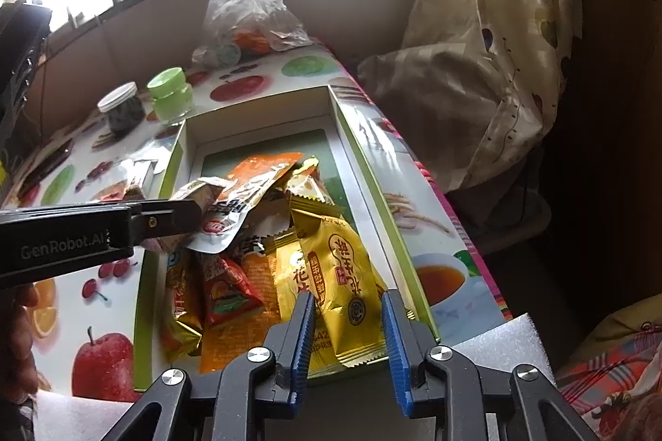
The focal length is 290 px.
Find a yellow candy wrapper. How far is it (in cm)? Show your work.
Location: (337, 261)
Opposite edges: (312, 284), (371, 265)
Size in pixels = sqrt((371 - 312)**2 + (284 - 265)**2) = 62 px
Actual size ~ 2.7 cm
Depth = focal length * actual size / size in pixels = 290 * 2.7 / 62 = 12.6 cm
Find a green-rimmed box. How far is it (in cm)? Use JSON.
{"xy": [308, 121], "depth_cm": 27.3}
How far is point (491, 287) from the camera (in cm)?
16.1
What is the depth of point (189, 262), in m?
0.154
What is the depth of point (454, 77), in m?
0.479
